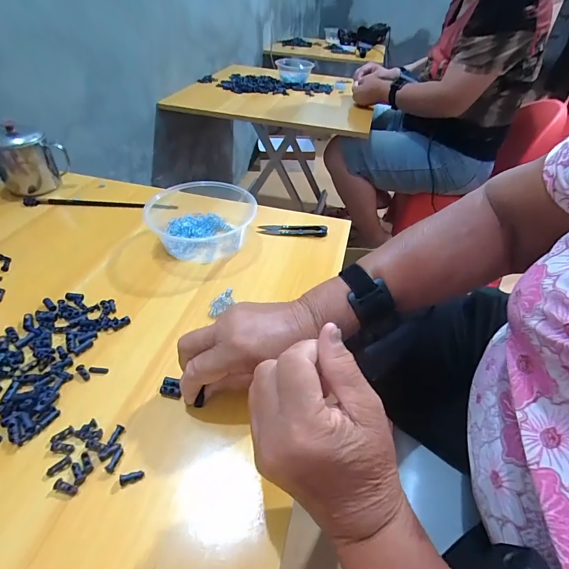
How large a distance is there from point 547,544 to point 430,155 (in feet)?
3.09

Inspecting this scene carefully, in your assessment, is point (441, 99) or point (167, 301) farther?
point (441, 99)

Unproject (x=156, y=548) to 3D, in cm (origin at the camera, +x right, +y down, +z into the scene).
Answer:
(-8.6, 17.8, 24.9)

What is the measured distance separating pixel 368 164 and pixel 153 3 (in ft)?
2.71

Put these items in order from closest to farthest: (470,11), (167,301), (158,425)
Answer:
(158,425)
(167,301)
(470,11)

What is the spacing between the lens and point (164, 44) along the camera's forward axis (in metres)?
1.13

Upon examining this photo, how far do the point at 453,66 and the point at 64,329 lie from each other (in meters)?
0.95

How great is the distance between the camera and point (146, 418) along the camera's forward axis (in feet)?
1.02

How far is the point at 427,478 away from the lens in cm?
39.9

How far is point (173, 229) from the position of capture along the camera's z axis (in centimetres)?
48.8

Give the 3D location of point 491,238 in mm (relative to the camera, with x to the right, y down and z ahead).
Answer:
(181, -40, 296)

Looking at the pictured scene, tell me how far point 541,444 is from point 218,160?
4.890 ft

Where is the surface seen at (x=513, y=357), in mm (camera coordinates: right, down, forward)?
(169, 53, 254)

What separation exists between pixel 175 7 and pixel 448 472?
52.76 inches

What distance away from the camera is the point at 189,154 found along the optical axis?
4.426 feet

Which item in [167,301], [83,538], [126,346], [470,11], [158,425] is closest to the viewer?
[83,538]

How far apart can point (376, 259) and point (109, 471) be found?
281 mm

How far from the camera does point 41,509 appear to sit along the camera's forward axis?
26.2cm

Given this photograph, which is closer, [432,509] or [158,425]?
[158,425]

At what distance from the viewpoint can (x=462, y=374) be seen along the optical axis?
0.39 meters

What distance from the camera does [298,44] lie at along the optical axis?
5.888ft

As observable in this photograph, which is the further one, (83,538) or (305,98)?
(305,98)

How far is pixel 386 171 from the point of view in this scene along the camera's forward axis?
987 mm
